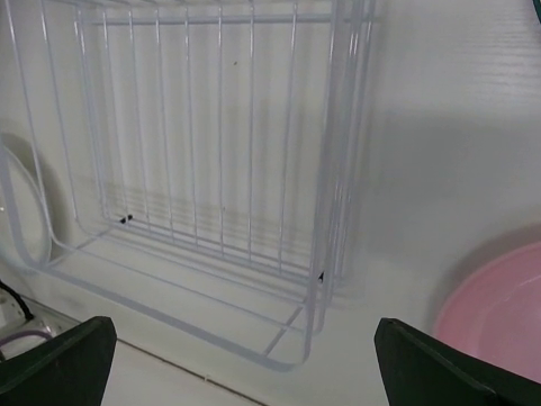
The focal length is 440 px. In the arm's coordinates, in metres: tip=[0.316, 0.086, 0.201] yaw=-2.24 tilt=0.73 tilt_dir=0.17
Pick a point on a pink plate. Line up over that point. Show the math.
Pink plate: at (524, 315)
Where the gripper would land: (409, 199)
Offset right in the picture ~ 0.086 m
Offset up in the picture ~ -0.068 m
Picture right, in the arm's axes = (cos(yaw), sin(yaw)) = (cos(-2.24), sin(-2.24)) = (-0.620, -0.784)
Picture up, in the arm's axes = (-sin(yaw), cos(yaw)) = (0.784, -0.620)
Move = offset right * picture right + offset up * picture up = 0.086 * (-0.620, -0.784) + (-0.068) * (0.784, -0.620) = (-0.107, -0.025) m
Target = tip + move = (0.316, 0.086) + (-0.107, -0.025) = (0.209, 0.061) m
Distance to move = sqrt((-0.107)**2 + (-0.025)**2) = 0.110 m
Lined up to begin with (within 0.02 m)? 0.110 >= 0.02, so no
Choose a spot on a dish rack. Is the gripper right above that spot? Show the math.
Dish rack: at (189, 117)
Where the gripper would land: (409, 199)
Offset right in the picture ~ -0.194 m
Offset up in the picture ~ 0.048 m
Picture right, in the arm's axes = (cos(yaw), sin(yaw)) = (cos(-2.24), sin(-2.24)) = (-0.620, -0.784)
Picture up, in the arm's axes = (-sin(yaw), cos(yaw)) = (0.784, -0.620)
Move = offset right * picture right + offset up * picture up = -0.194 * (-0.620, -0.784) + 0.048 * (0.784, -0.620) = (0.158, 0.122) m
Target = tip + move = (0.316, 0.086) + (0.158, 0.122) = (0.474, 0.208) m
Distance to move = sqrt(0.158**2 + 0.122**2) = 0.200 m
Lined up (within 0.02 m)? 0.200 >= 0.02, so no
